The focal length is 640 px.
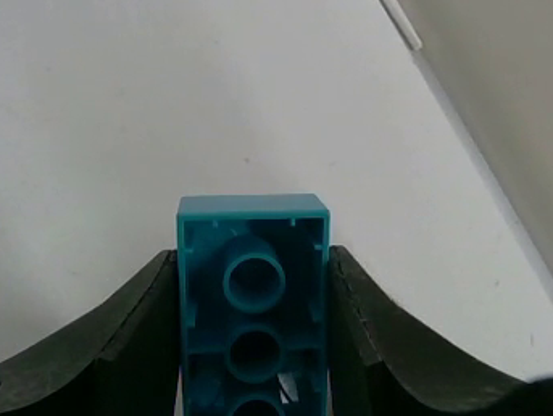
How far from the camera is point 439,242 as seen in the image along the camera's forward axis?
16.39 inches

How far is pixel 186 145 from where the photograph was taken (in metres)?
0.346

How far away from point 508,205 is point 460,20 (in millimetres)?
139

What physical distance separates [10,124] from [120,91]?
5.9cm

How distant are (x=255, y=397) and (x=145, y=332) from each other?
0.044 meters

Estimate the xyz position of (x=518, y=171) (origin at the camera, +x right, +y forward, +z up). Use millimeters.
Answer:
(180, 473, 27)

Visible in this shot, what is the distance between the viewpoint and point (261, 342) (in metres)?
0.141

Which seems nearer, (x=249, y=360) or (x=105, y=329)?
(x=105, y=329)

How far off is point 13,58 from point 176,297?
23.2cm

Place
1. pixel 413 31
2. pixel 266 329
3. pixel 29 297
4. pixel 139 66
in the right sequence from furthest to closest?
pixel 413 31 > pixel 139 66 > pixel 29 297 > pixel 266 329

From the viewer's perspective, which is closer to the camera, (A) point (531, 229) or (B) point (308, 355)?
(B) point (308, 355)

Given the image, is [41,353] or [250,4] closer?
[41,353]

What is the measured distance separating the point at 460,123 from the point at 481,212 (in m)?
0.071

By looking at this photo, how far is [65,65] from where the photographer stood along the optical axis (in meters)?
0.324

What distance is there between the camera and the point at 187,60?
360 millimetres

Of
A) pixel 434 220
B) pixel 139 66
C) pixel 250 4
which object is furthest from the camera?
pixel 434 220

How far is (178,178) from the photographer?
0.339m

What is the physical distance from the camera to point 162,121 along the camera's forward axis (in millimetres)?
342

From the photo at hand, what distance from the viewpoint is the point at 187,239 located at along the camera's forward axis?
0.437 feet

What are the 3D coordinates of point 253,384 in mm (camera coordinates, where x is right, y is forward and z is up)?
(-5, 142, -39)

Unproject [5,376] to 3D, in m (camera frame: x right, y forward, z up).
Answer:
(-0.033, 0.079, -0.021)

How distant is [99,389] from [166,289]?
0.045 metres

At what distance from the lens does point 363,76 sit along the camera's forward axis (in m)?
0.421
